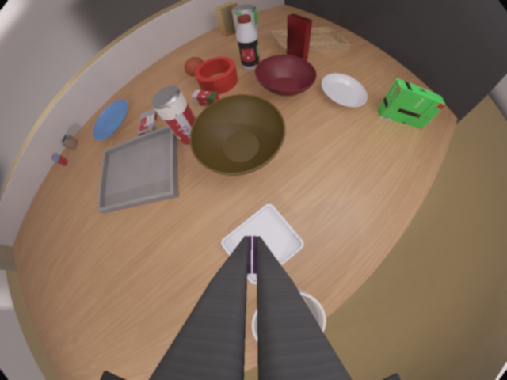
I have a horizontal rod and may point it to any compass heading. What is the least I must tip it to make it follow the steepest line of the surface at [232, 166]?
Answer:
approx. 44 degrees
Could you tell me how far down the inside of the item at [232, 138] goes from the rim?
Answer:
approx. 59 mm
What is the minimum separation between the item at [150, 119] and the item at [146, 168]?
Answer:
approx. 12 mm
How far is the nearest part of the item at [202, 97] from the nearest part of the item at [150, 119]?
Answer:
approx. 107 mm
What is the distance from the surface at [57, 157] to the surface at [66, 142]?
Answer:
approx. 62 mm
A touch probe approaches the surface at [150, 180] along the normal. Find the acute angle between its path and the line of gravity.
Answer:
approx. 0 degrees
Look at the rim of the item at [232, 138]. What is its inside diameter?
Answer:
approx. 159 mm
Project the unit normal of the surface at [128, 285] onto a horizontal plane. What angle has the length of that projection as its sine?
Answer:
approx. 0 degrees
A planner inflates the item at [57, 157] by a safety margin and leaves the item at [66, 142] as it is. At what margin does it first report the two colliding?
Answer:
approx. 31 mm
